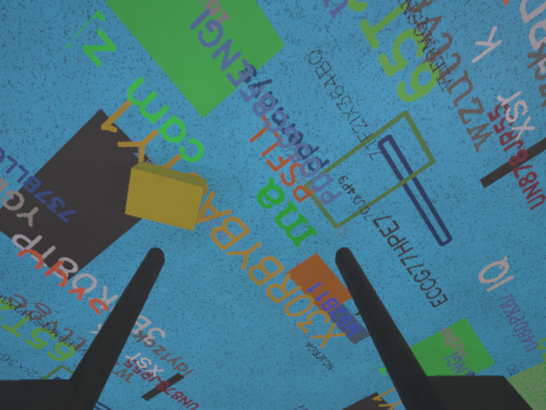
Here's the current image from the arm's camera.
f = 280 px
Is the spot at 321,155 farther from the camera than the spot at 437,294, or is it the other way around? the spot at 437,294
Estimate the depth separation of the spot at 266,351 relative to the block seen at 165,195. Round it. 7 cm
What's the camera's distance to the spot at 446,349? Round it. 23 cm
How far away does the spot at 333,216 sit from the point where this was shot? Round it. 17 cm
